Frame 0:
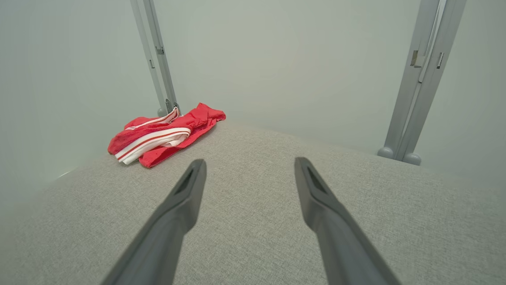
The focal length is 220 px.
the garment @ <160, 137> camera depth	42.1 cm
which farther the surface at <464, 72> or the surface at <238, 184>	the surface at <464, 72>
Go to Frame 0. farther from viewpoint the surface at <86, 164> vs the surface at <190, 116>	the surface at <190, 116>
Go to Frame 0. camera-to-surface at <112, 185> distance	35.1 cm
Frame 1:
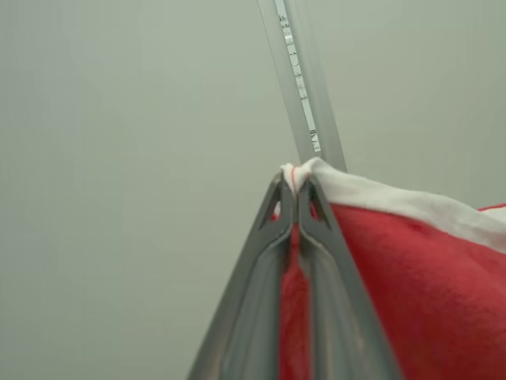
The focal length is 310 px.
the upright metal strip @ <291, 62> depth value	54.8 cm
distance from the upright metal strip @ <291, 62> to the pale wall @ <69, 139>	38.9 cm
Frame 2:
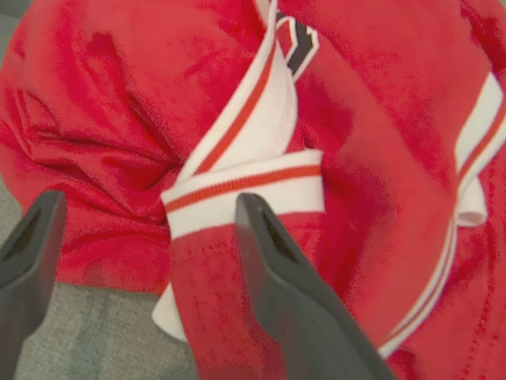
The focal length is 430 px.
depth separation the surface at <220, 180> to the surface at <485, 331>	2.2 cm
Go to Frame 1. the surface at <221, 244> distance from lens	53.9 cm
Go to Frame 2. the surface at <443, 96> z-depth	16.3 cm
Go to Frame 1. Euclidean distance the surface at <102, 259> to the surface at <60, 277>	6.5 cm
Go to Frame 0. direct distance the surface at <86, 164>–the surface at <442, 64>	80.6 cm
